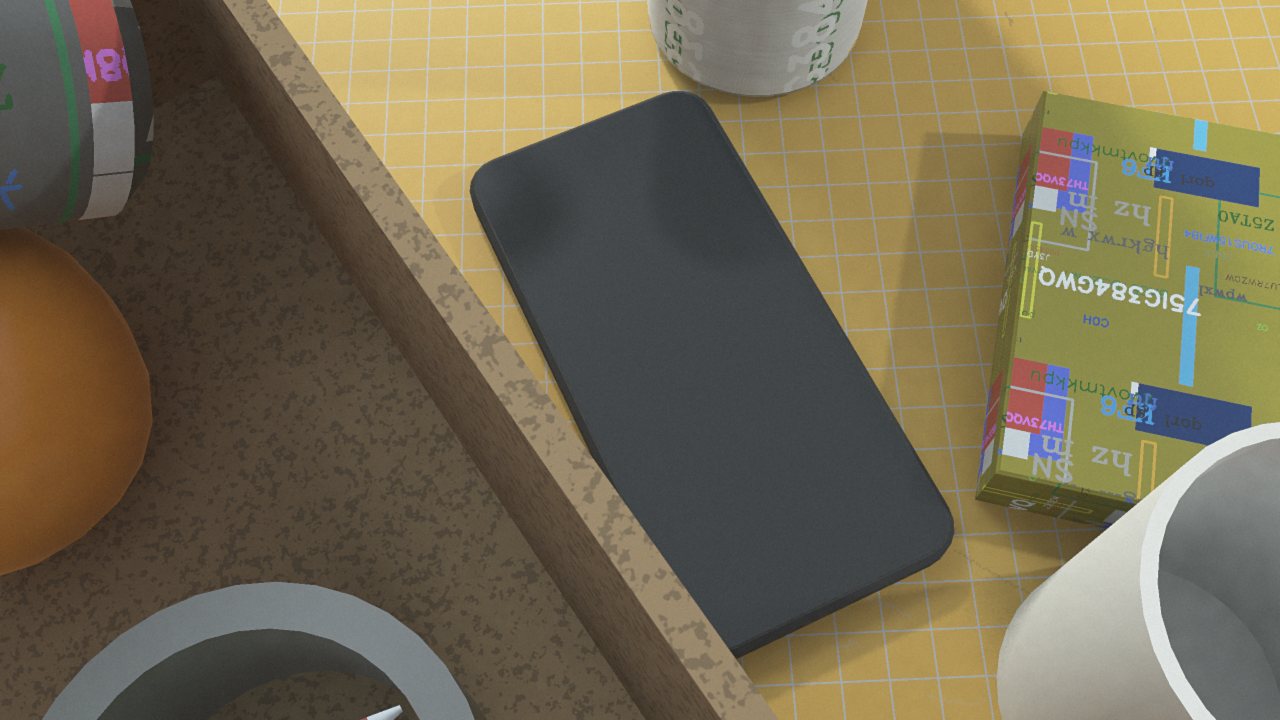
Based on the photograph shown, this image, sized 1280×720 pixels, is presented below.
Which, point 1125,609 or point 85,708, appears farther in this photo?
point 85,708

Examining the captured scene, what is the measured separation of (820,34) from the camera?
34.1 cm

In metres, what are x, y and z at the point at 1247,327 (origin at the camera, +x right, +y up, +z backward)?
(0.154, 0.008, -0.308)

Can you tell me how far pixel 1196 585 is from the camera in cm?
29.9

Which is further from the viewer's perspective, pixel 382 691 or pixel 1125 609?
pixel 382 691

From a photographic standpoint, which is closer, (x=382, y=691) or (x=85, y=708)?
(x=85, y=708)

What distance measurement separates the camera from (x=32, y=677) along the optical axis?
293 mm

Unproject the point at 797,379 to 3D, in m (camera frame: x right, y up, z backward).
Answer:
(0.041, -0.005, -0.318)

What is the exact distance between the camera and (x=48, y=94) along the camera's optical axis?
23.3 cm

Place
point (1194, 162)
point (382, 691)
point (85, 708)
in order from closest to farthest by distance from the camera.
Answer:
point (85, 708) < point (382, 691) < point (1194, 162)

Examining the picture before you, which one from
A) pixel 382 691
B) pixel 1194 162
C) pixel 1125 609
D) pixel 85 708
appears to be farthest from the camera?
pixel 1194 162

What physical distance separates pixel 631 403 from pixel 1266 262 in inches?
6.67

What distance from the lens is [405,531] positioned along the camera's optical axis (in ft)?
1.008

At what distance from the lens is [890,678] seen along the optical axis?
294 millimetres

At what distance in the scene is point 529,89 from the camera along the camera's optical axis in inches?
14.47

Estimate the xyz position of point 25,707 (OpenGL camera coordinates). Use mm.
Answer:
(-147, -83, -290)

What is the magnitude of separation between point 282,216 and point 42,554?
116 millimetres

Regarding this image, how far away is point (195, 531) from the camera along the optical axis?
308 mm

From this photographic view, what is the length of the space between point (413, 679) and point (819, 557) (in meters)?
0.106

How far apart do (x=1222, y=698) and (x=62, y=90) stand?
28.8 centimetres

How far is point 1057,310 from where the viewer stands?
310 millimetres

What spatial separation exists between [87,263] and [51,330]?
0.092 meters

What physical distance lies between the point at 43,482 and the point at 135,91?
0.084 meters
